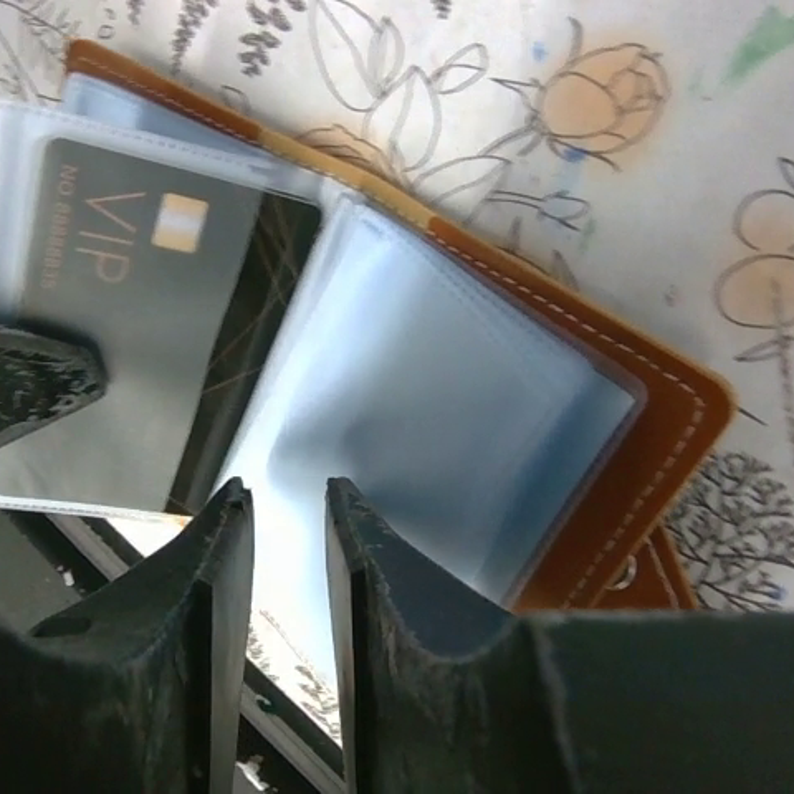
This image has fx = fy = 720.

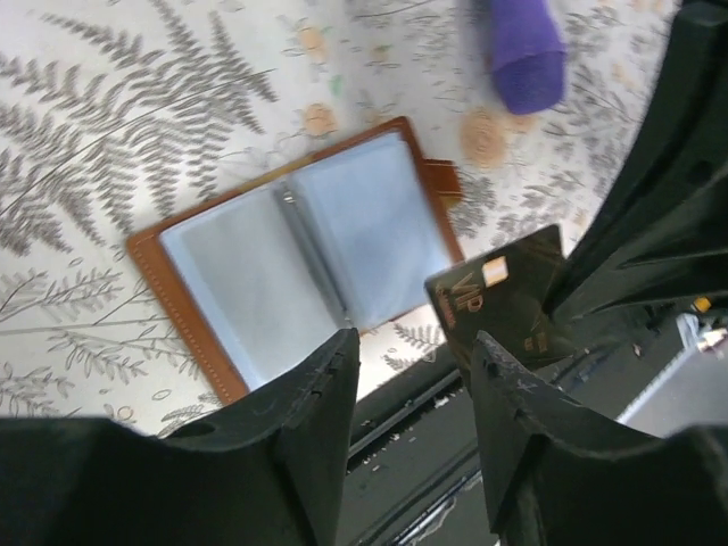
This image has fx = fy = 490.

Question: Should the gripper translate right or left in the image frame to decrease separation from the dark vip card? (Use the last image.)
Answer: right

